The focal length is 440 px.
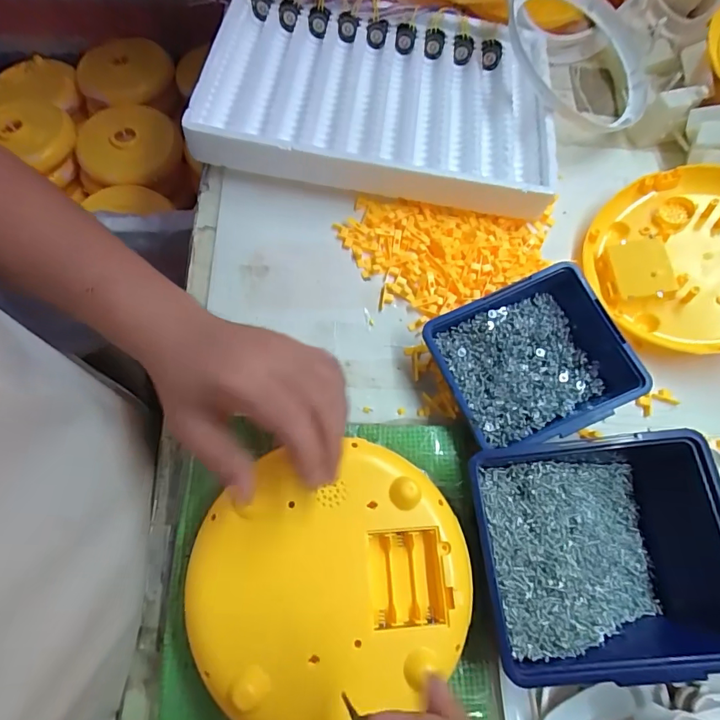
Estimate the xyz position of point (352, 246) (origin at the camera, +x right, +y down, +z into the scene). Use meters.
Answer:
(-0.008, -0.108, 0.422)

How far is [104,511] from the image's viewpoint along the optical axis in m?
0.283

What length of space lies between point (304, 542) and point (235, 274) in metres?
0.243

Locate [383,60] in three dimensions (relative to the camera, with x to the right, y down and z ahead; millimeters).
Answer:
(28, -350, 516)

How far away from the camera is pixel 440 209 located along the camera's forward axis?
16.97 inches

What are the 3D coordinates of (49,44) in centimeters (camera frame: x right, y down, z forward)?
(-64.8, -65.9, 92.0)

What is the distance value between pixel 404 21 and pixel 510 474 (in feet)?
1.640

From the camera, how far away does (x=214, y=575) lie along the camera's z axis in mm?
276

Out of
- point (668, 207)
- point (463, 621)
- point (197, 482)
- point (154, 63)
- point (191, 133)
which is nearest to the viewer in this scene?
point (463, 621)

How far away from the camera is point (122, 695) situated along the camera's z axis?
294 mm

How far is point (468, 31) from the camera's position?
501mm

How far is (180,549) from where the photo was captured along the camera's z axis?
0.313 metres

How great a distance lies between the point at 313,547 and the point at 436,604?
0.087 m

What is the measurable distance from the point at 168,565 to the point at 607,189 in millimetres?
547

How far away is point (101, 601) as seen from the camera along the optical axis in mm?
262

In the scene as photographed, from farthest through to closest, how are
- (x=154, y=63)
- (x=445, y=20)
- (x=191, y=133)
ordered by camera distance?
(x=154, y=63) → (x=445, y=20) → (x=191, y=133)

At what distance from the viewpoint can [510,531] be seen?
30.7cm

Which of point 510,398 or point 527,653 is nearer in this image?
point 527,653

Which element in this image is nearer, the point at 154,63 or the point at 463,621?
the point at 463,621

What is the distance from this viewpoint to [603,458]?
34.9 centimetres

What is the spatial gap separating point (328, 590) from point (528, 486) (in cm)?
15.6

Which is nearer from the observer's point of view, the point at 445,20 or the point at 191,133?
the point at 191,133

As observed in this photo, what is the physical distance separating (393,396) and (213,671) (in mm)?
225
